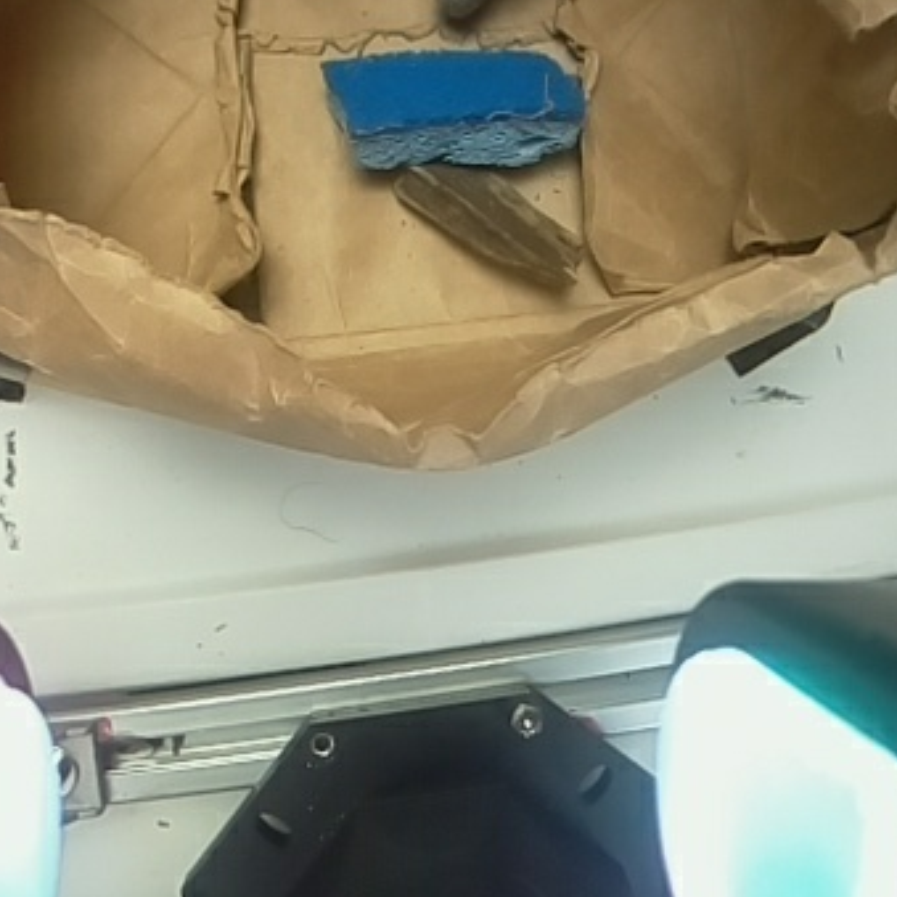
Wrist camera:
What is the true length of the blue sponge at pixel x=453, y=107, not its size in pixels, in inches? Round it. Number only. 3
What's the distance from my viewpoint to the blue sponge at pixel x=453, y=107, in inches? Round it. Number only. 10
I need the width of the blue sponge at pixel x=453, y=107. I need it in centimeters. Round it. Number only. 3
